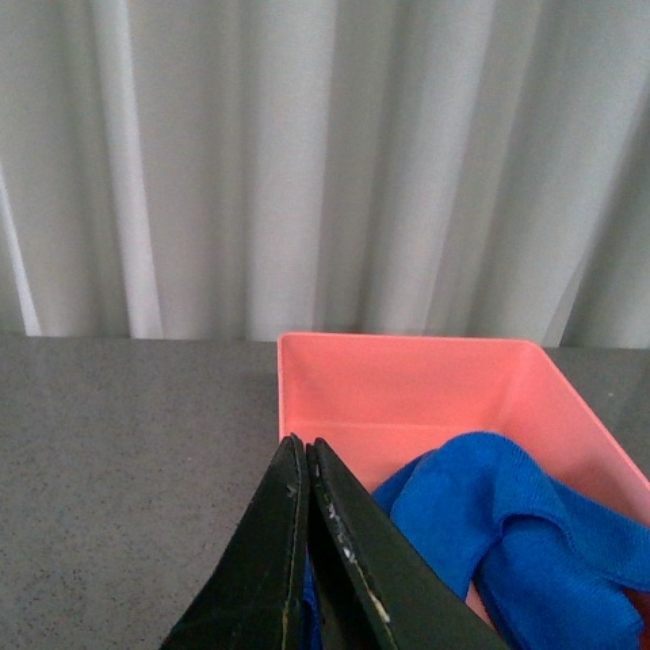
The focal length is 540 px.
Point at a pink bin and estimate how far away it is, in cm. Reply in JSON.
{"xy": [386, 398], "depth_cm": 51.7}
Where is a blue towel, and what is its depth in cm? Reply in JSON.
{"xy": [549, 555], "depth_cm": 32.4}
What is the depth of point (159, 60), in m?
0.518
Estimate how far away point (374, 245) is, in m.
0.630
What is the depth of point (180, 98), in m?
0.543
